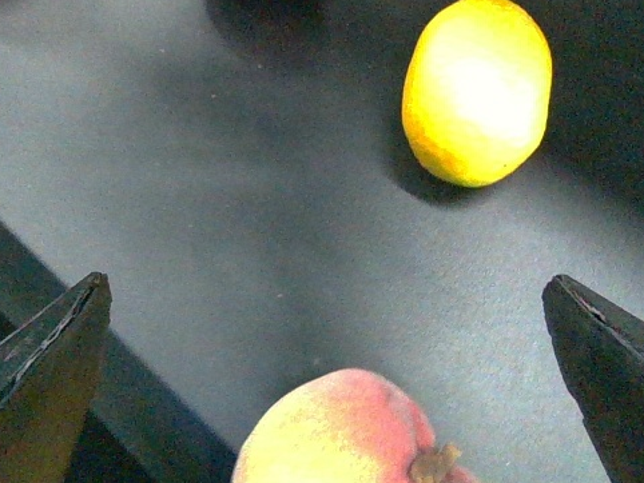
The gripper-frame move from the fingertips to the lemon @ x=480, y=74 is 6.4 cm to the right, 0.5 cm up and 10.8 cm forward.
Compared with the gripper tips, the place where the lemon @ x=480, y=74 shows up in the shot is higher.
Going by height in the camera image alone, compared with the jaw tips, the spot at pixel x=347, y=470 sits lower.
